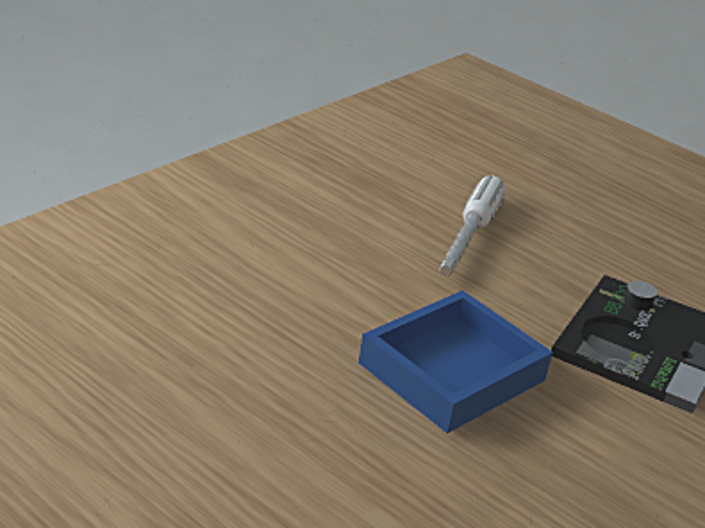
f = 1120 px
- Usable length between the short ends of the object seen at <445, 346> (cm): 7.2
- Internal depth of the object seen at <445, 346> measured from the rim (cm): 1.5
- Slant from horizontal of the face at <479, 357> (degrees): 0
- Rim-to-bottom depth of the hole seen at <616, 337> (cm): 0.6
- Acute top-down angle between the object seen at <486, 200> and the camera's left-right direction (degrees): 70
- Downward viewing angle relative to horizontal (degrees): 33
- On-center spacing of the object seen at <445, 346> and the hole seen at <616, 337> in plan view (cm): 11.3
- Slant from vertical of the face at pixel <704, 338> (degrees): 90
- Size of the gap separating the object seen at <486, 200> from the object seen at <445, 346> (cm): 3.7
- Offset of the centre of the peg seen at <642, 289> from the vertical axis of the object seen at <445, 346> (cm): 15.3
